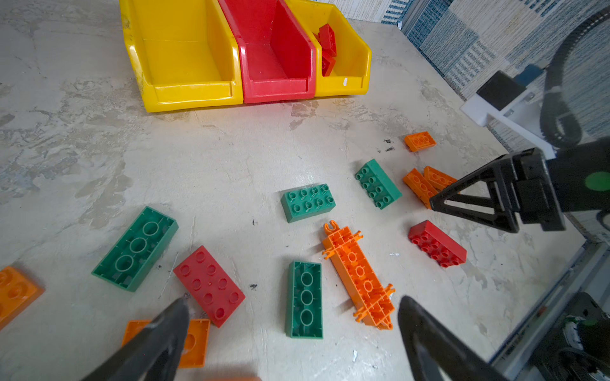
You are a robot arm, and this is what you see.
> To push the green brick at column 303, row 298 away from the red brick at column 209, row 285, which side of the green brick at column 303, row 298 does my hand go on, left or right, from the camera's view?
left
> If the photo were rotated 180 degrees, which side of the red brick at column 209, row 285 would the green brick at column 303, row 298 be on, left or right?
left
